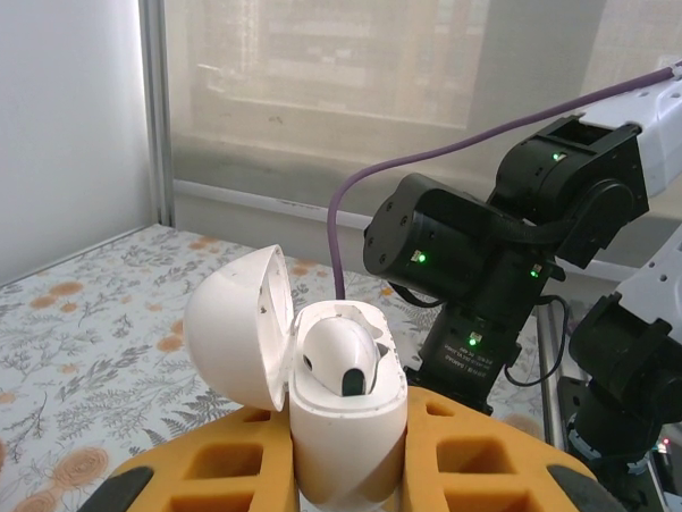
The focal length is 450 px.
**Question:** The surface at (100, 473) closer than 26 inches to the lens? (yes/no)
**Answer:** yes

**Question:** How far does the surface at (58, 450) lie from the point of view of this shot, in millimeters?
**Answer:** 381 millimeters

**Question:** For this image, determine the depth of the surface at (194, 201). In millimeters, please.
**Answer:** 949 millimeters

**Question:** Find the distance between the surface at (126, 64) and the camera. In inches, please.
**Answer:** 30.8 inches

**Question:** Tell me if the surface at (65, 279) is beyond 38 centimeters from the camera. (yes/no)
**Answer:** yes

